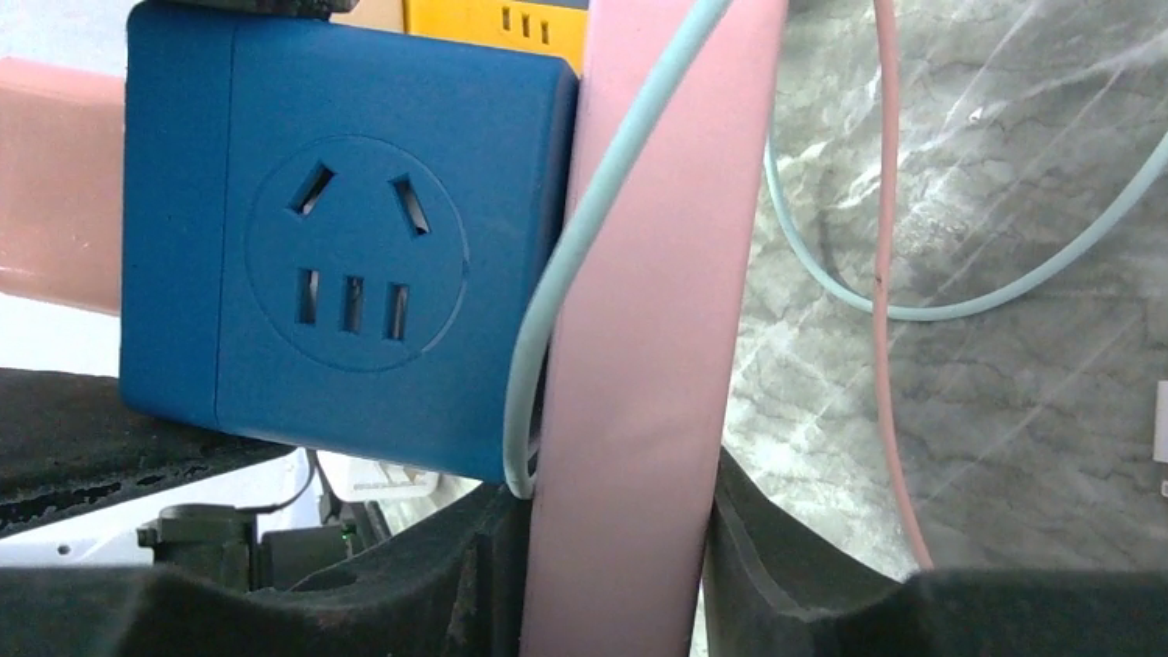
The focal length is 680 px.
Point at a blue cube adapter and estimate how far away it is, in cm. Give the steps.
Pixel: (344, 190)
Opposite edges: (125, 206), (540, 271)
Size in pixels = sqrt((540 - 125)**2 + (271 - 206)**2) = 420 px
True size ~ 5.8 cm
Distance from the camera = focal length * true size / size in pixels = 680 * 5.8 / 420 = 9.4 cm
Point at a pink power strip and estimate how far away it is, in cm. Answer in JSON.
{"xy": [651, 312], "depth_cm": 9.4}
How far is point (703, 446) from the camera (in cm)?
9.7
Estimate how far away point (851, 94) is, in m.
0.176
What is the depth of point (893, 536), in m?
0.162
